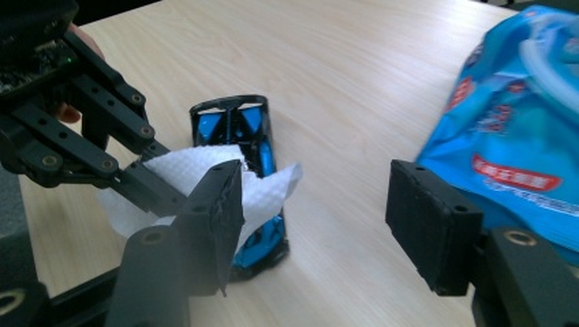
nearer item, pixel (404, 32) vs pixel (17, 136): Pixel (17, 136)
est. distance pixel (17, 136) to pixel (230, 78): 23.9 cm
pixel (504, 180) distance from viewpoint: 18.0 cm
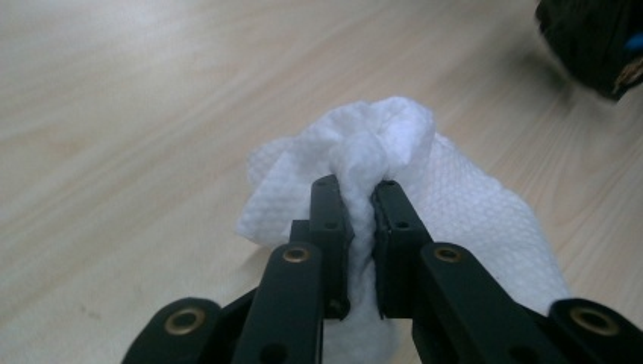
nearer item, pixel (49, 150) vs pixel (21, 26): Pixel (49, 150)
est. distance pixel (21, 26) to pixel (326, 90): 15.9 cm
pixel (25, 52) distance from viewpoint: 15.9 cm
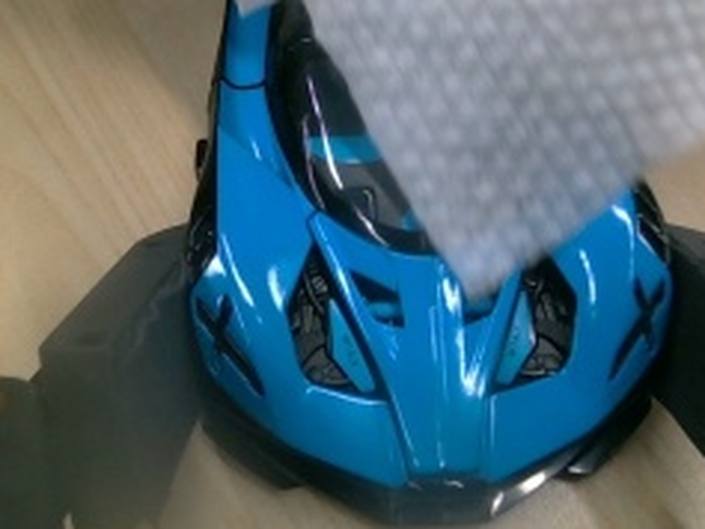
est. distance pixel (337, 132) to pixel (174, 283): 2.7 cm
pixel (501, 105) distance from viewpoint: 8.7 cm
